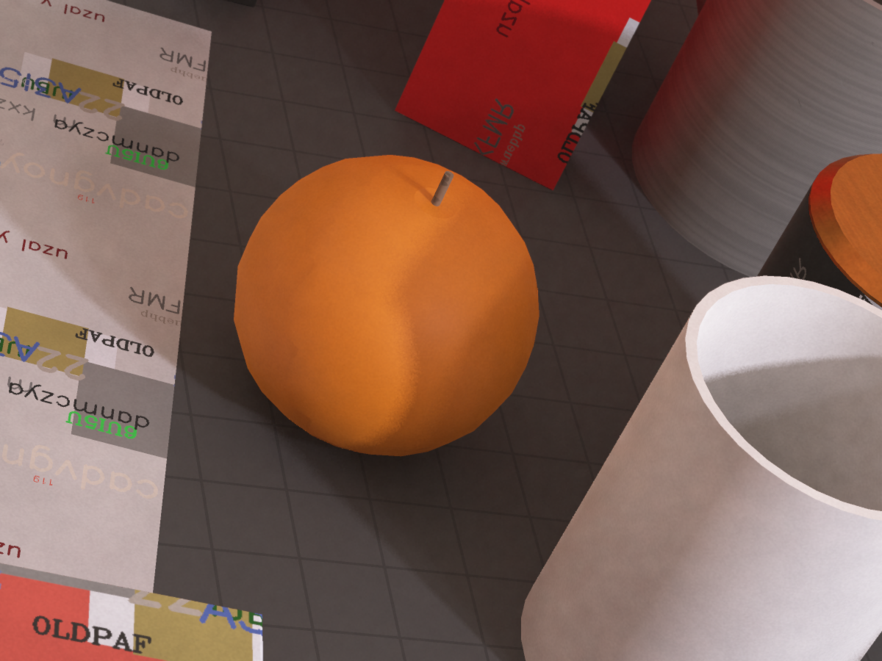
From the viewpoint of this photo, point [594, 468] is 0.755 meters away.
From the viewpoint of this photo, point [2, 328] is 0.709 meters away.
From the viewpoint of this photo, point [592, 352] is 0.793 meters away.
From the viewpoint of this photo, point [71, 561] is 0.658 meters away.
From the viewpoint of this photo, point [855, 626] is 0.642 meters away.
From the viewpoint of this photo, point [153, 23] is 0.832 meters away.
